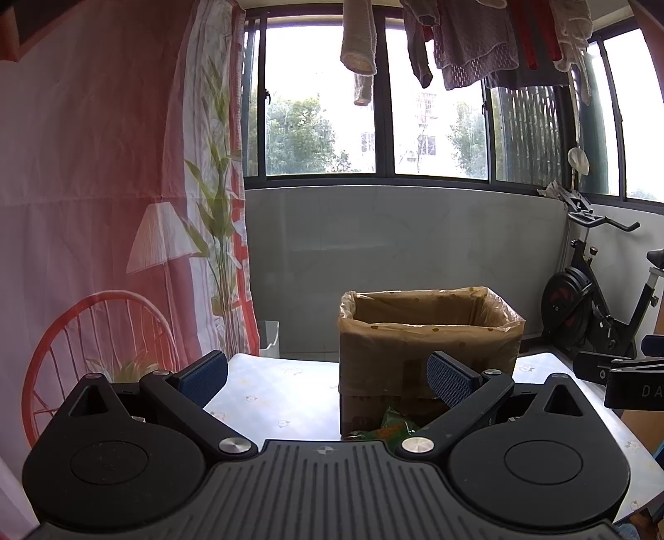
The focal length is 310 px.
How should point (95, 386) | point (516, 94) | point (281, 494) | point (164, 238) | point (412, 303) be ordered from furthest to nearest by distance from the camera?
point (516, 94) → point (412, 303) → point (164, 238) → point (95, 386) → point (281, 494)

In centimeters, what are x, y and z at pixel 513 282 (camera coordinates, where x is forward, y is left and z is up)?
(180.3, -124.3, -0.7)

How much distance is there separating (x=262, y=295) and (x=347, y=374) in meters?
1.355

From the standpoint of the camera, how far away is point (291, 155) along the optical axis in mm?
1725

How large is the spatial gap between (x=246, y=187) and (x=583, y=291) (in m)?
2.049

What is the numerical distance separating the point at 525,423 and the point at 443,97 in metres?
2.116

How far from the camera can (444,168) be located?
1768 mm

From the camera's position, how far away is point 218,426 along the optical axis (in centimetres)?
6.8

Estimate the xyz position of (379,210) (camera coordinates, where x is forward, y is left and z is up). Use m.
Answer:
(1.673, -0.291, 0.389)

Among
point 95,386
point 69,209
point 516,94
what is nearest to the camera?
point 95,386

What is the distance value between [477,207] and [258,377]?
1588mm

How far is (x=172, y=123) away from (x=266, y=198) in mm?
1111

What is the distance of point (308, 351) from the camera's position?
6.165 feet

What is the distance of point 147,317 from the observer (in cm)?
50.3

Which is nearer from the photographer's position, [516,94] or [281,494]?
[281,494]

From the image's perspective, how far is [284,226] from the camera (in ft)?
5.517

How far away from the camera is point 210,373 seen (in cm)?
12.0

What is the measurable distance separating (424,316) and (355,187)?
3.850 ft

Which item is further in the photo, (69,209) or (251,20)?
(251,20)

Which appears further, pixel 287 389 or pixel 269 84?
pixel 269 84

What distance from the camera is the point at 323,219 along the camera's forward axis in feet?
5.501

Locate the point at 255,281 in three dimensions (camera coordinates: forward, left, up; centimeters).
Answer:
(174.9, 40.5, -0.2)

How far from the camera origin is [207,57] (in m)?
0.637
